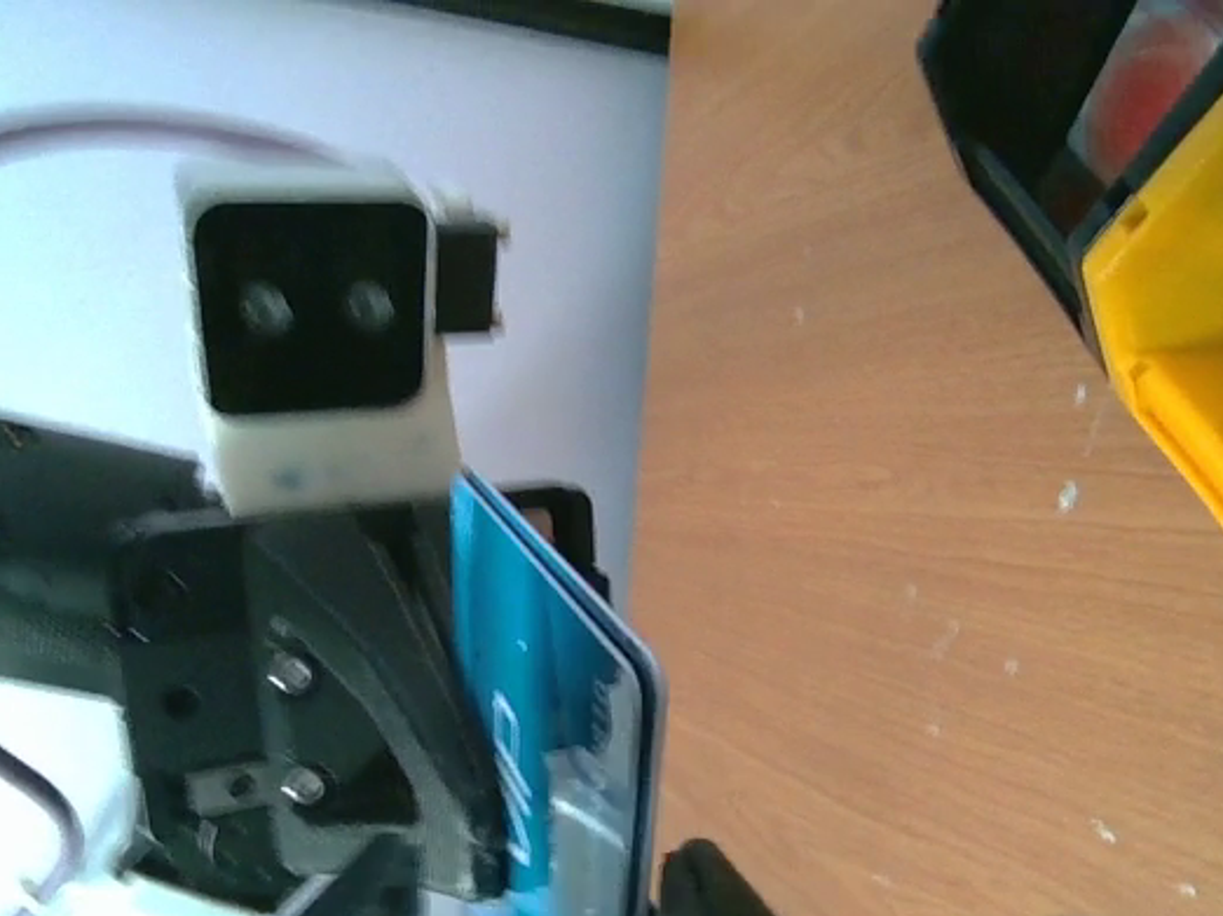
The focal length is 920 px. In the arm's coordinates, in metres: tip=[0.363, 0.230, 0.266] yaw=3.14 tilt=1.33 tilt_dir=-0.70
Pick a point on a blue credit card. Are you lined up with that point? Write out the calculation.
Blue credit card: at (563, 680)
Going straight down, the gripper lands at: (566, 869)
Gap right in the image ≈ 0.008 m
Gap up in the image ≈ 0.020 m
Image right, in the arm's axes = (cos(yaw), sin(yaw)) = (cos(3.14), sin(3.14)) = (-1.000, 0.002)
Image up, in the arm's axes = (-sin(yaw), cos(yaw)) = (-0.002, -1.000)
Move = gap right × image right + gap up × image up = 0.008 × (-1.000, 0.002) + 0.020 × (-0.002, -1.000) = (-0.008, -0.020) m
Target = tip + move = (0.363, 0.230) + (-0.008, -0.020) = (0.355, 0.210) m
Distance to move = √((-0.008)² + (-0.020)²) = 0.022 m
Lined up (within 0.02 m)? 0.022 ≥ 0.02, so no
